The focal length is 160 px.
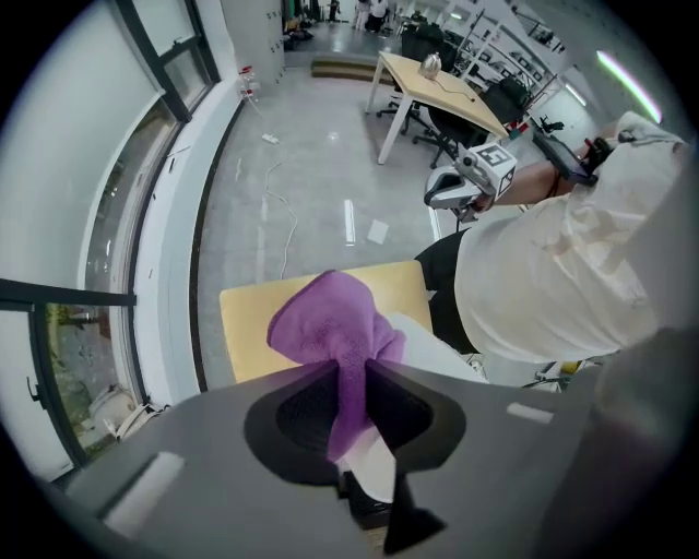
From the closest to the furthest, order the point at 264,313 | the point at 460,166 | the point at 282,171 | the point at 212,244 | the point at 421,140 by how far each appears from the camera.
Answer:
the point at 460,166
the point at 264,313
the point at 212,244
the point at 282,171
the point at 421,140

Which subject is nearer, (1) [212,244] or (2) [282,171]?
(1) [212,244]

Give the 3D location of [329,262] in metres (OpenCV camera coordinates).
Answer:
(-0.139, -0.119, 1.194)

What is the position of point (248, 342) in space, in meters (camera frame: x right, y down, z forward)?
(-0.273, 0.174, 0.394)

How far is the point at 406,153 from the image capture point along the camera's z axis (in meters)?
1.42

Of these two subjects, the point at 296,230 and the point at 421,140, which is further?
the point at 421,140

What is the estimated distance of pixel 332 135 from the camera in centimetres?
133.2

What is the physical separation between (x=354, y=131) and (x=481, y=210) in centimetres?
179.6

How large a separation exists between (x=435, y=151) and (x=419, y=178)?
58.6cm

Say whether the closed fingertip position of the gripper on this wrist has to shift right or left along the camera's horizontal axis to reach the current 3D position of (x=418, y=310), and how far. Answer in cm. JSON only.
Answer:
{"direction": "right", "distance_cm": 21.0}

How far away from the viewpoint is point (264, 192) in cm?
118.7

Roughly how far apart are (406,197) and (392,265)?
118.6 cm

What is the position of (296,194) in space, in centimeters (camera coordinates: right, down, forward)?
(-41.9, -68.3, 121.9)

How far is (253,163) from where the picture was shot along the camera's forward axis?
1.20 meters

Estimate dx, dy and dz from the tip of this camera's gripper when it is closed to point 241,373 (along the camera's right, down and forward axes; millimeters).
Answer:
(-308, 216, 270)

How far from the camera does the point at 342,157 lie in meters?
1.31

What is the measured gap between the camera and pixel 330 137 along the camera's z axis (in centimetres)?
132.7

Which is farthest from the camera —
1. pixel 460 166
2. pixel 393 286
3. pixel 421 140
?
pixel 421 140

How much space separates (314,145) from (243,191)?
783mm

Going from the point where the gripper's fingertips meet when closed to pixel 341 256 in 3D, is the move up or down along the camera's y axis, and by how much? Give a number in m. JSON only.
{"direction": "up", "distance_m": 0.223}

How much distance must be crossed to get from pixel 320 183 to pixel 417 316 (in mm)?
1277

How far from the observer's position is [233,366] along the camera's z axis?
0.38m

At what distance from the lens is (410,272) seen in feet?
1.60

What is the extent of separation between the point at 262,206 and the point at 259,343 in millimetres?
1169

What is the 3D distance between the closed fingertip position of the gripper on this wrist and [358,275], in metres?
0.36

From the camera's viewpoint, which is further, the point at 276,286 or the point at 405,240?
the point at 405,240

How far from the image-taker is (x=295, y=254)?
1168mm
